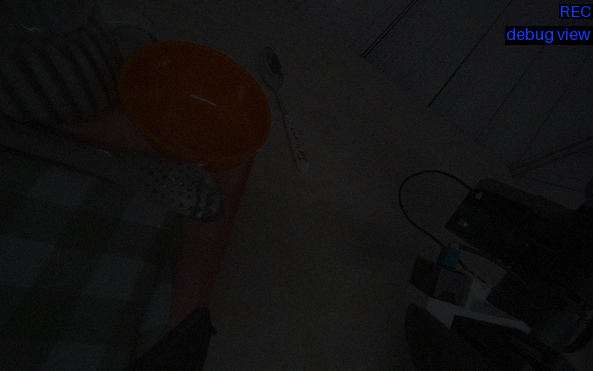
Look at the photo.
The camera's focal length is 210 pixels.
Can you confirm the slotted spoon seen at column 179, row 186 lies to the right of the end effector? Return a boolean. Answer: false
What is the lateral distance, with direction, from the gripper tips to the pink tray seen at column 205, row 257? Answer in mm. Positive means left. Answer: 87
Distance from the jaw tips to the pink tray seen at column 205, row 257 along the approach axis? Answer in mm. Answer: 78
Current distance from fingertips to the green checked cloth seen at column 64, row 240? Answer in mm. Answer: 155
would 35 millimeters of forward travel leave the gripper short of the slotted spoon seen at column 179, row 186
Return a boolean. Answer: true
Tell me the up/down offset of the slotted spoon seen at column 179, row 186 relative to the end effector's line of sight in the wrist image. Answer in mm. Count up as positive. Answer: 30
